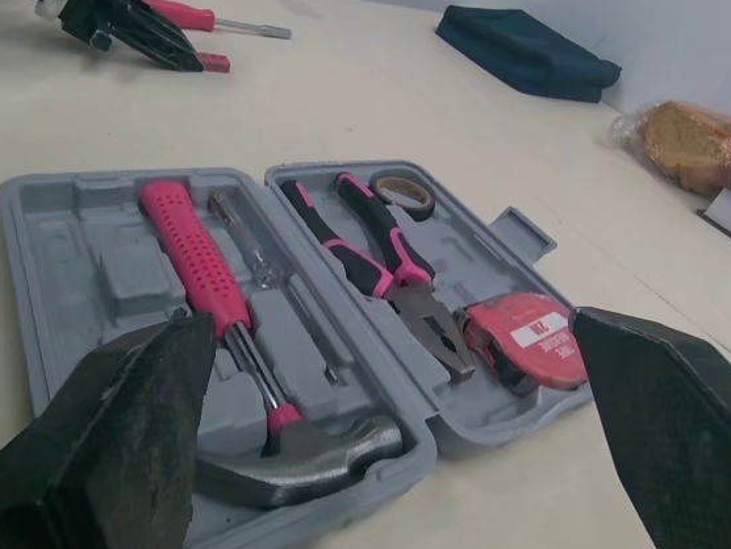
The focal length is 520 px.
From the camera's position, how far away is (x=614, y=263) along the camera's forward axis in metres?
0.391

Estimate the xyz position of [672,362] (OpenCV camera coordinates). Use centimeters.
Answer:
(4.1, 1.2, 6.9)

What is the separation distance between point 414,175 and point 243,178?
0.126m

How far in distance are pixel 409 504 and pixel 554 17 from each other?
0.840 meters

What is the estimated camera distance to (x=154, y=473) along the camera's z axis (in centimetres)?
6.8

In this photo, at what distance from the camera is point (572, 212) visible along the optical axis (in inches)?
17.31

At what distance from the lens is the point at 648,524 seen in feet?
0.252

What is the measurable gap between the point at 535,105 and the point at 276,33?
0.330m

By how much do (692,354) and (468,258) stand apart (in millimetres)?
243

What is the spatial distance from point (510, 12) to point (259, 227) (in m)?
0.736

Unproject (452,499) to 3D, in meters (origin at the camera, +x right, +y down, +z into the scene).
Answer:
(0.033, 0.086, 0.199)

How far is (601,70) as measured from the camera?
71.8 cm

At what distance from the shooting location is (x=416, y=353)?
23.1 cm

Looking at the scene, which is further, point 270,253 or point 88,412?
point 270,253

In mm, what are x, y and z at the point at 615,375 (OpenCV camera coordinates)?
(41, 16, 84)

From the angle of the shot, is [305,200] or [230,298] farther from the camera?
[305,200]

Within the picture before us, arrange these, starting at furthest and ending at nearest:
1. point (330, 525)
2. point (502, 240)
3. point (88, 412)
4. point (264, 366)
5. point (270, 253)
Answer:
point (502, 240) → point (270, 253) → point (264, 366) → point (330, 525) → point (88, 412)

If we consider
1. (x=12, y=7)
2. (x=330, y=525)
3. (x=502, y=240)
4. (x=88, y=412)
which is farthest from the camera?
(x=12, y=7)

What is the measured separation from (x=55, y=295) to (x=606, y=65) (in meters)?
0.758

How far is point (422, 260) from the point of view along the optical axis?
27.9 cm

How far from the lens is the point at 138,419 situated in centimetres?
6.3

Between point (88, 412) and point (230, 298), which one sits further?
point (230, 298)

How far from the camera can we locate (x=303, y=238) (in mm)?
270
